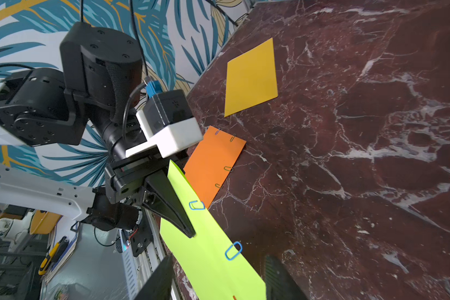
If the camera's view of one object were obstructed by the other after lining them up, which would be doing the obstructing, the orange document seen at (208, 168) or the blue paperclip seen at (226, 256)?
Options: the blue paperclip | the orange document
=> the blue paperclip
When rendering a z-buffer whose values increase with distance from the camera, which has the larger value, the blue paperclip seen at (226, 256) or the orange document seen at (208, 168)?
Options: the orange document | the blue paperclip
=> the orange document
